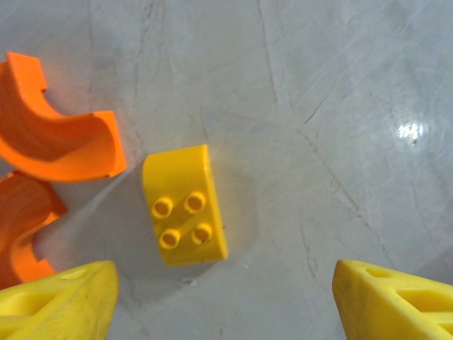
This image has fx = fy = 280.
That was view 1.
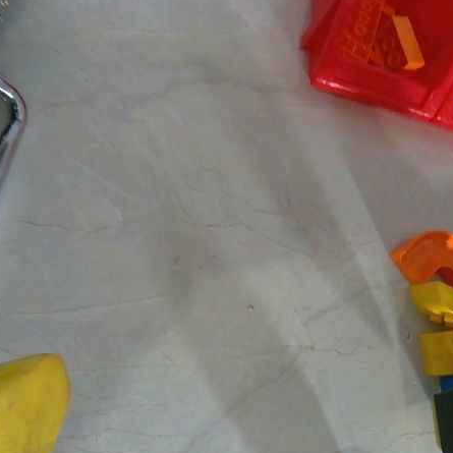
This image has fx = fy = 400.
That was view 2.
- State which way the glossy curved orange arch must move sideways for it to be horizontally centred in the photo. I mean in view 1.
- Right
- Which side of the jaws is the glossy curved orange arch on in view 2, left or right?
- Right
